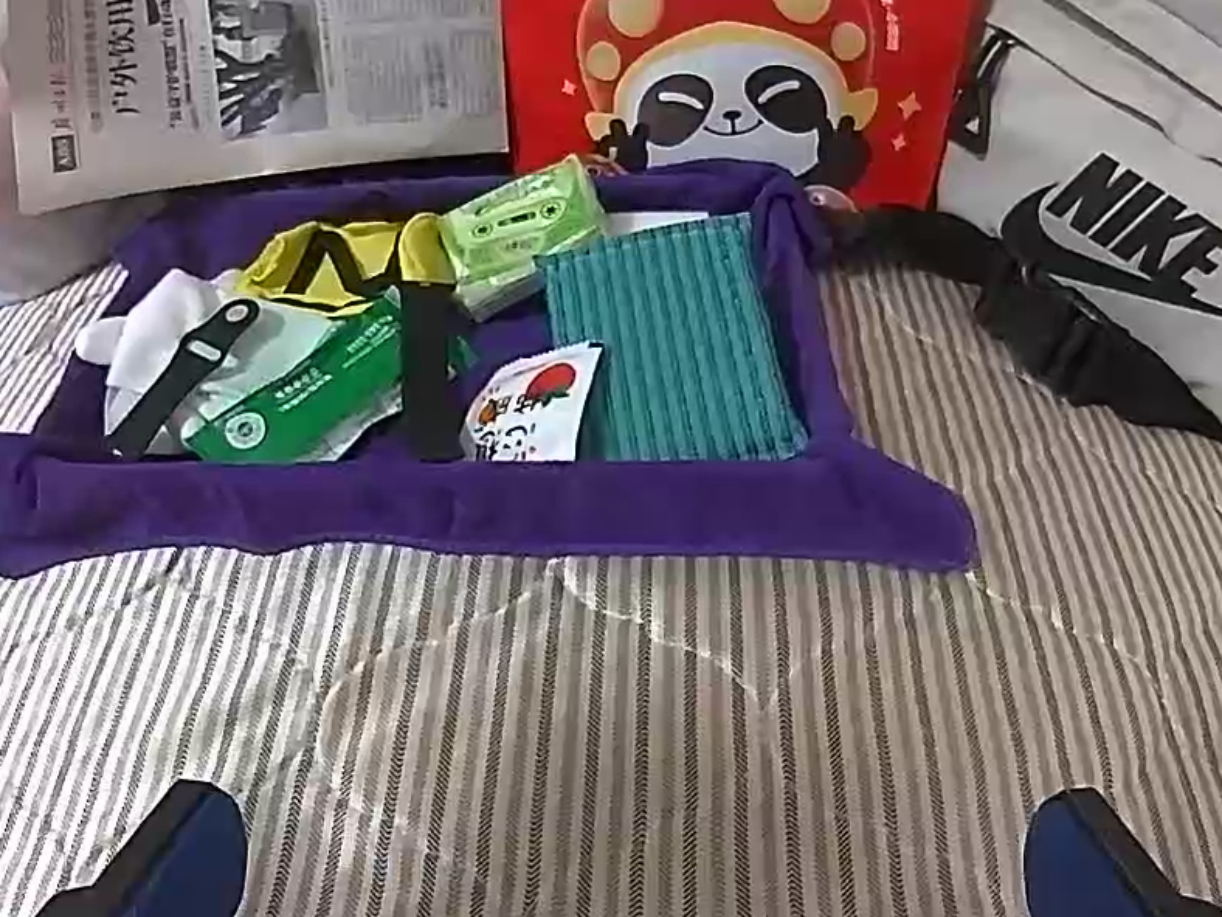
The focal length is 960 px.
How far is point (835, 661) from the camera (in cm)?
32.3
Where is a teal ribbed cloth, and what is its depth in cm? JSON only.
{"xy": [673, 352], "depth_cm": 36.7}
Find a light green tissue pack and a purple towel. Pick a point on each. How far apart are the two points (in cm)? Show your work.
Light green tissue pack: pixel (526, 228), depth ≈ 41.9 cm
Purple towel: pixel (464, 523), depth ≈ 34.6 cm
Gap in the image plane ≈ 13.5 cm
Depth gap = 41.9 − 34.6 = 7.3 cm
Straight-line distance = √(gap in the image plane² + depth gap²) = √(13.5² + 7.3²) = 15.3 cm
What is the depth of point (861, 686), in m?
0.317
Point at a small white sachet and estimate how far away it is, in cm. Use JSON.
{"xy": [526, 407], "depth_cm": 36.8}
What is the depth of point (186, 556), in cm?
35.4
